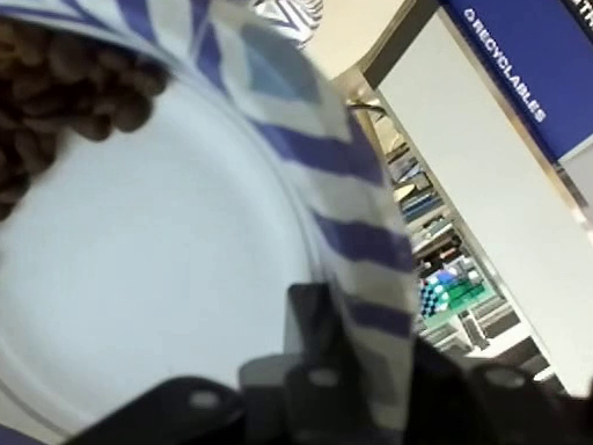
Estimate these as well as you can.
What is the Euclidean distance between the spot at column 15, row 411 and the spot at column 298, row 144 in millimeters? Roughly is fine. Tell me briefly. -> Straight line: 119 millimeters.
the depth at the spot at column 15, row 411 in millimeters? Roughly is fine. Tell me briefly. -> Depth: 205 millimeters.
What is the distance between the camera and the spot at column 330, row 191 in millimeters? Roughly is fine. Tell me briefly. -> Maybe 131 millimeters.
